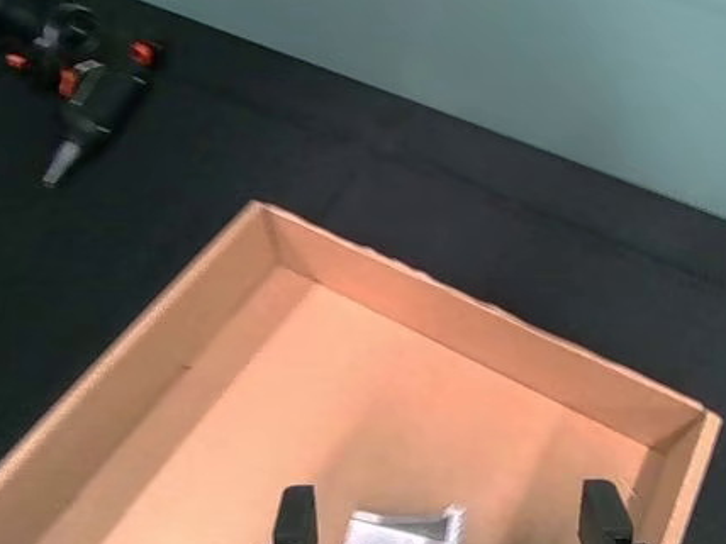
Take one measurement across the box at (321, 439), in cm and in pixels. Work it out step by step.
Physical size ≈ 23.4 cm
Opposite edges: (24, 439), (714, 439)
Apparent size = 714 − 24 = 690 px
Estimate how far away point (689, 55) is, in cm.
56.7
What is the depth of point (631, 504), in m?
0.250
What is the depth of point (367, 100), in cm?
38.8
